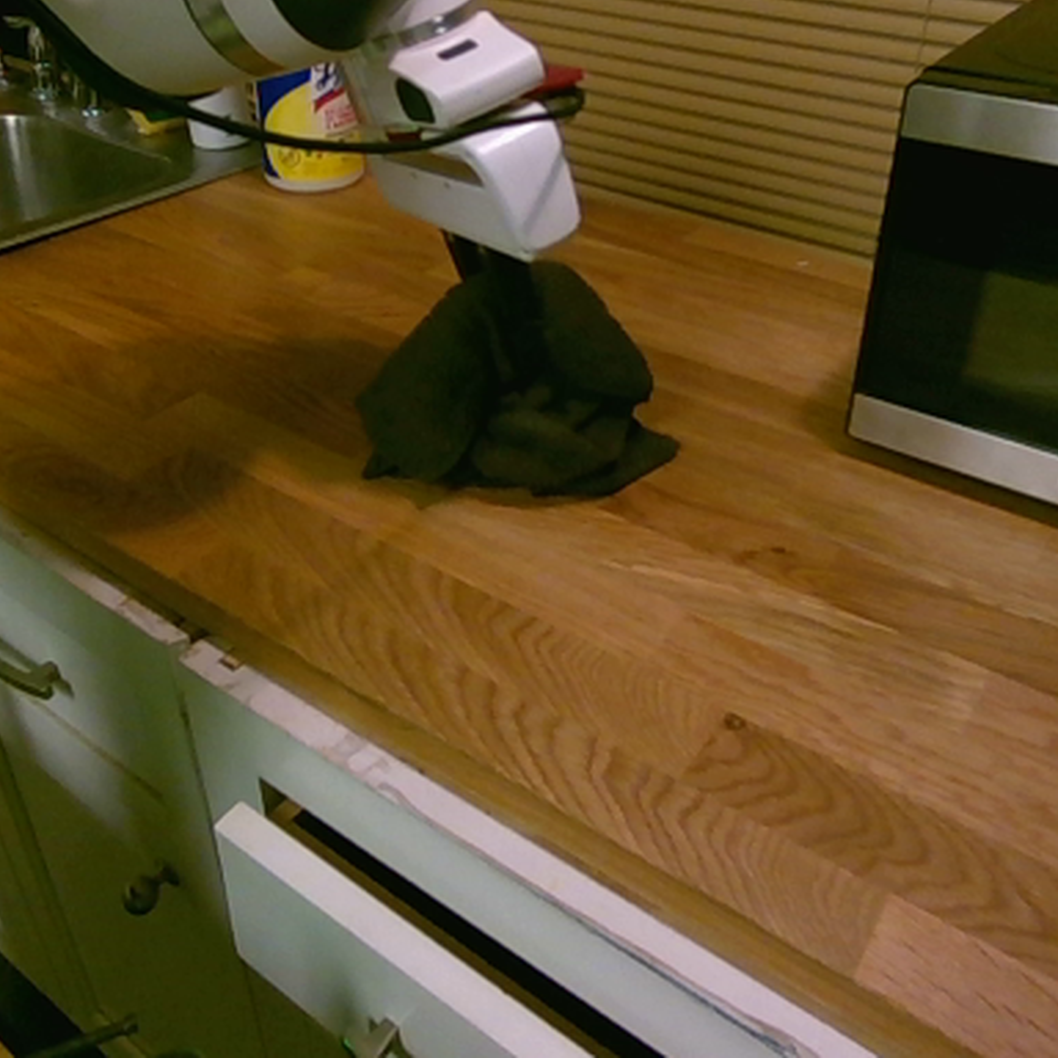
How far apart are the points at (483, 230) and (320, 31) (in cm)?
15.3
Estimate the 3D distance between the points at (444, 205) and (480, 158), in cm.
9.3
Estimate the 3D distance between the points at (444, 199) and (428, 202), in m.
0.028
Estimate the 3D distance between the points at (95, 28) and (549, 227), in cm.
23.5
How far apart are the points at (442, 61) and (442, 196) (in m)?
0.095
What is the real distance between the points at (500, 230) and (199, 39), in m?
0.175
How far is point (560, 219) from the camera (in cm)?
56.1
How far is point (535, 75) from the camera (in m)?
0.547
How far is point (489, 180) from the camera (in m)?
0.544
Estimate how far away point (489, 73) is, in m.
0.535
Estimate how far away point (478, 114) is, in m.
0.539
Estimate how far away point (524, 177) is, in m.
0.547
